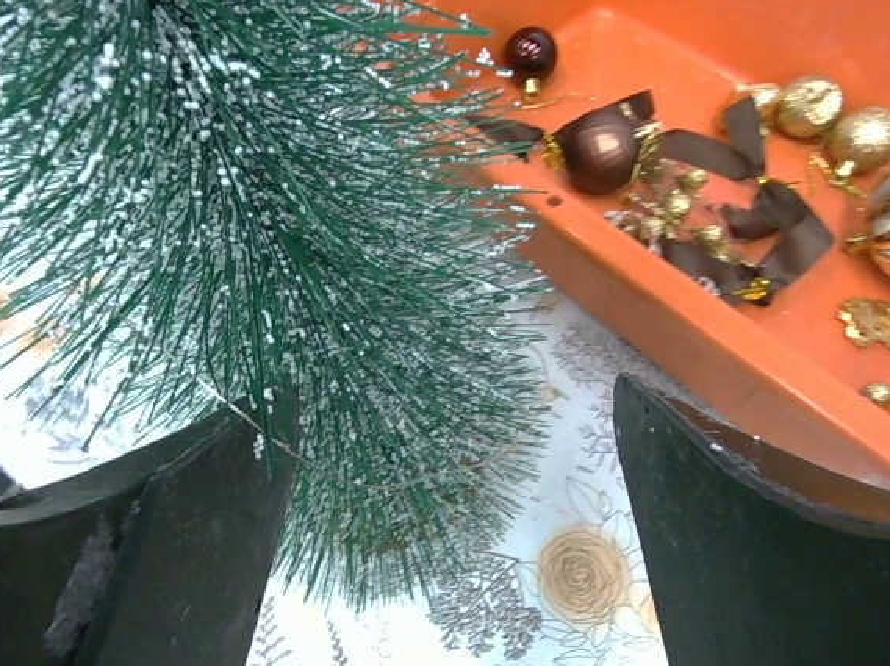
<question>Lowering the maximum range of a depth filter until one of the dark red bauble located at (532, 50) or the tree is dropped, which goes first?</question>
<answer>the dark red bauble</answer>
<question>If a sideways scanning beam hits the tree after the dark red bauble, is it travelling toward the left or right?</question>
<answer>left</answer>
<question>If the tree and the dark red bauble were accidentally swapped, on which side of the dark red bauble would the tree then be, left or right?</question>
<answer>right</answer>
<question>Which wording, farther from or closer to, turns 'the dark red bauble is ___ the lens than the tree' into a correct statement?</question>
<answer>farther from</answer>
